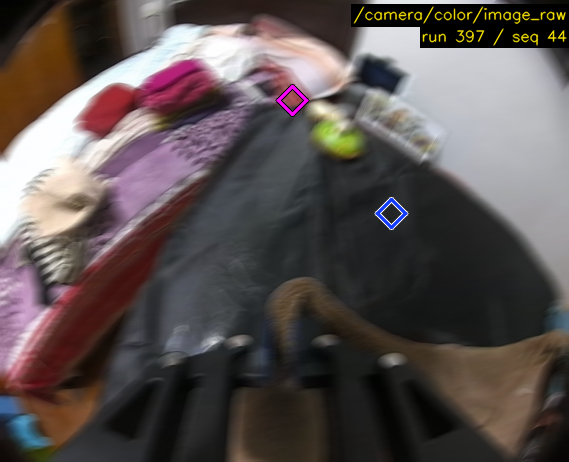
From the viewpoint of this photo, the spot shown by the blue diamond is 26.0cm away.
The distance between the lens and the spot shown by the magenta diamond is 69.9cm.
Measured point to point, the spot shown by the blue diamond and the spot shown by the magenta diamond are 67.1cm apart.
